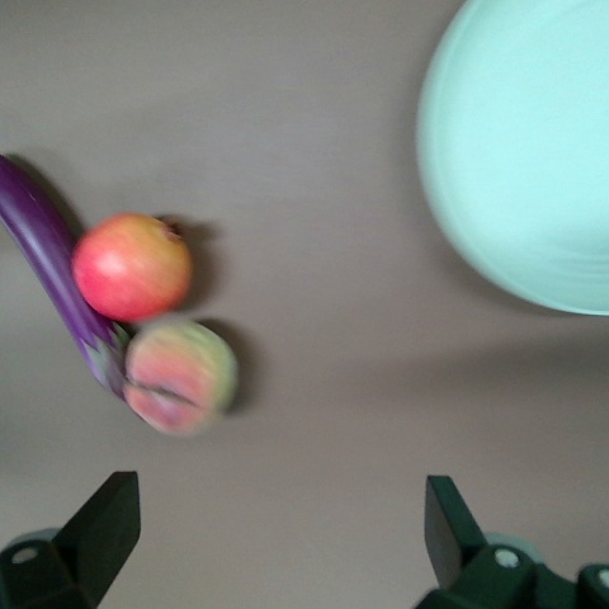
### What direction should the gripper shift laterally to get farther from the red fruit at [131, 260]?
right

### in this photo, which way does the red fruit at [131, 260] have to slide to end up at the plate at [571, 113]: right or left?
right

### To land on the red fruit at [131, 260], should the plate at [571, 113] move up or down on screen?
down

